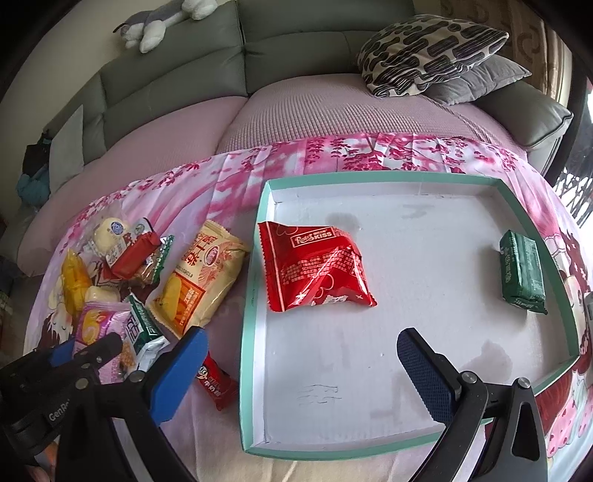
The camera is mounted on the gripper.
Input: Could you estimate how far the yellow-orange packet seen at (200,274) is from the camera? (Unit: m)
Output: 0.171
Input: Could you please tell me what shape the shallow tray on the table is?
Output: Roughly rectangular
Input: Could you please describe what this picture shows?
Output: A robot gripper is over a table with a pink patterned cloth, where wrapped snacks lie in and beside a shallow tray, with a sofa behind.
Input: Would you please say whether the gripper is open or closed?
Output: It is open
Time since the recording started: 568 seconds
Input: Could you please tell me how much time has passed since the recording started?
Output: 568 seconds
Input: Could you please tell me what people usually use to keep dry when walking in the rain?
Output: An umbrella
